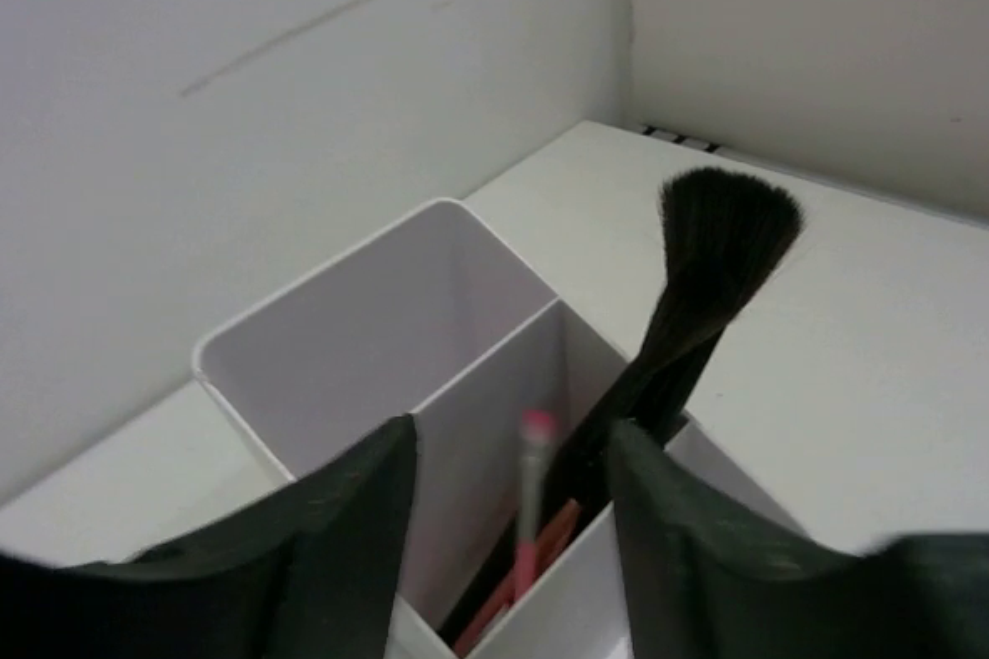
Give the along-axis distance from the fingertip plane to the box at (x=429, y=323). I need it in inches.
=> ~2.9 in
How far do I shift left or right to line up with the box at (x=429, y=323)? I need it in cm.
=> left 3.2 cm
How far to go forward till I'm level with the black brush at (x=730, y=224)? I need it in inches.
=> ~2.0 in
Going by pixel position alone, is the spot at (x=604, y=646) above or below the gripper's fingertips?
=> below
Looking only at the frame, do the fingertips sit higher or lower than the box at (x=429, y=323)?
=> lower
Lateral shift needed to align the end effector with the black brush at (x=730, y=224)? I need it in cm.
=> right 5.6 cm
